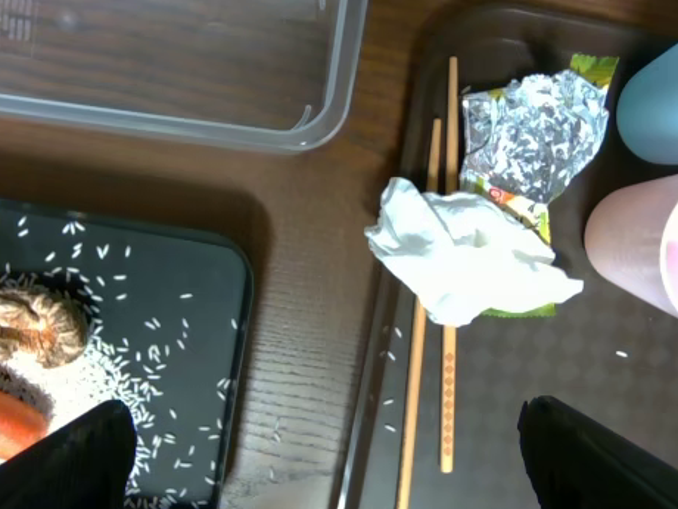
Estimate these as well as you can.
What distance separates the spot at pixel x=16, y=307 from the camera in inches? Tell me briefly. 9.8 in from the camera.
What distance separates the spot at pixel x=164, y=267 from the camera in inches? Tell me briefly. 10.7 in from the camera.
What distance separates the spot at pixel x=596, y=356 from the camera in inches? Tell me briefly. 11.3 in from the camera.
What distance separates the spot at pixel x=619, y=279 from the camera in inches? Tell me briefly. 9.8 in from the camera.
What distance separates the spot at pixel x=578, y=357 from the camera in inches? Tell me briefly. 11.3 in from the camera.
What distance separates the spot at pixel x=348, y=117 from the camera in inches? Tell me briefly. 10.8 in from the camera.
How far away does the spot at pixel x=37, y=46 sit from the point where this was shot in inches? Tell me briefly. 10.3 in from the camera.
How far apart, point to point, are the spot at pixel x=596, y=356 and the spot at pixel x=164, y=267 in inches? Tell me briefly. Looks like 10.2 in.
